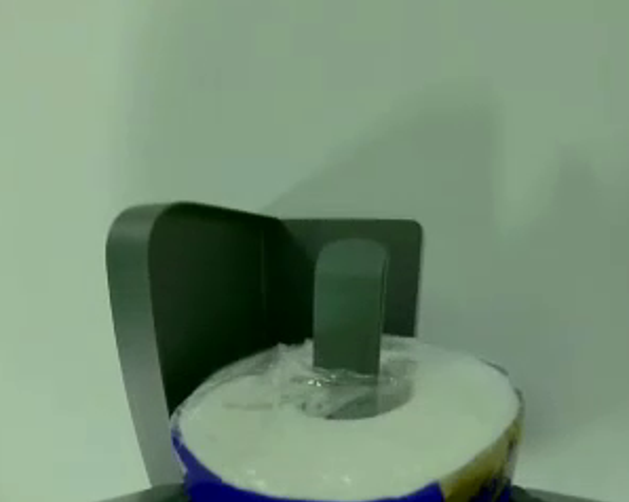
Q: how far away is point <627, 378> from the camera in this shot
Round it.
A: Approximately 4 in
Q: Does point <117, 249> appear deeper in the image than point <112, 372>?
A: No
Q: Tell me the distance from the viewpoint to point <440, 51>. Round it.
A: Approximately 6 in
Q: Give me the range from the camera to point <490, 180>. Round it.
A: Approximately 6 in
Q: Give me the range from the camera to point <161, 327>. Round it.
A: Approximately 4 in
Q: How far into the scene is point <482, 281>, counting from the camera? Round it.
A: Approximately 6 in
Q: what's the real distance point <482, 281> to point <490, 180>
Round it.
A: Approximately 2 in
